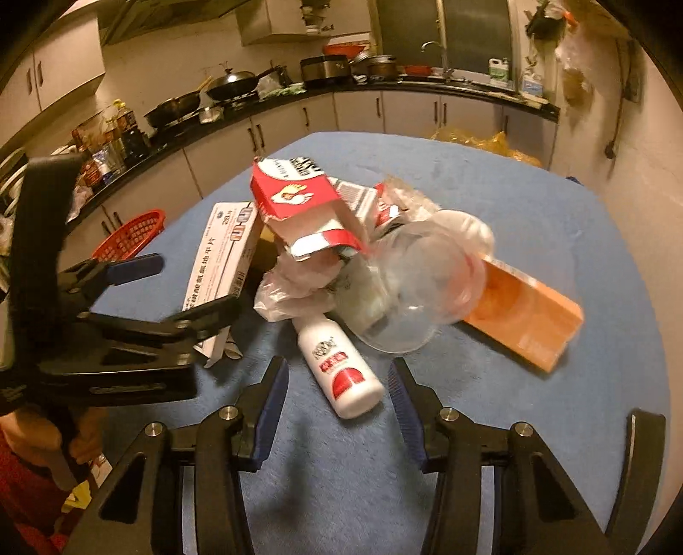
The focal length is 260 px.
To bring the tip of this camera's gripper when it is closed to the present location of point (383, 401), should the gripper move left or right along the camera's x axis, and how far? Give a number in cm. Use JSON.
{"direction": "right", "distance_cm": 2.8}

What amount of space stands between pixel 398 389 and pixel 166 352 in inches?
3.90

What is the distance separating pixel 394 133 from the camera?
55.80 inches

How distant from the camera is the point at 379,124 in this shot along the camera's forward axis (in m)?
1.419

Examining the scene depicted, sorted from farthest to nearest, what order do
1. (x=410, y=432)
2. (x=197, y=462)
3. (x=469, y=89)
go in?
(x=469, y=89) → (x=410, y=432) → (x=197, y=462)

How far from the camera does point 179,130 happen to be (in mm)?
888

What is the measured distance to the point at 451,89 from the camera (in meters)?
1.016

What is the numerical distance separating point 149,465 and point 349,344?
119 mm

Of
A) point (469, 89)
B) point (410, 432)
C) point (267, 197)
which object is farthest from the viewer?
point (469, 89)

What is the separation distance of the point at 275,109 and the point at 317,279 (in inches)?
53.41

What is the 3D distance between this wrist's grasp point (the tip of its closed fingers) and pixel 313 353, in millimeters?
23

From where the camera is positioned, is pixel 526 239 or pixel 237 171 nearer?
pixel 526 239

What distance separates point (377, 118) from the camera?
1.389 meters

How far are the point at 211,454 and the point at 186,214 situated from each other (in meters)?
0.397

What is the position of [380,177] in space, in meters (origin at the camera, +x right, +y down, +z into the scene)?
(0.063, -0.164, 0.345)

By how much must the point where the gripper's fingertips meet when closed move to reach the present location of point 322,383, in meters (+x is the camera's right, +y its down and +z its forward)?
(-0.008, 0.014, 0.010)

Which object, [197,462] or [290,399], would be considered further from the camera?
[290,399]

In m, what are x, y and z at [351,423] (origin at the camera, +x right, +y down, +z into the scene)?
(0.009, 0.076, 0.139)

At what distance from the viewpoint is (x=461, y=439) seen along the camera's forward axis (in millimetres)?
59

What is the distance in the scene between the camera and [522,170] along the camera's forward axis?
1.167 feet

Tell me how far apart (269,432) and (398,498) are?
0.088 meters

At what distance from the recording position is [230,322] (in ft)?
0.451

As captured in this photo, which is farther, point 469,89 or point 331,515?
point 469,89

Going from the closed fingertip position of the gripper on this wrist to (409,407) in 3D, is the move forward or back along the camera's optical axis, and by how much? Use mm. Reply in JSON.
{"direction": "back", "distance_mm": 47}

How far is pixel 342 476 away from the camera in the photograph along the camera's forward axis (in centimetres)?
11.8

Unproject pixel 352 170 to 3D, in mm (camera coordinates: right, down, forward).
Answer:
(26, -188, 372)

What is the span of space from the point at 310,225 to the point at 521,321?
0.149 metres
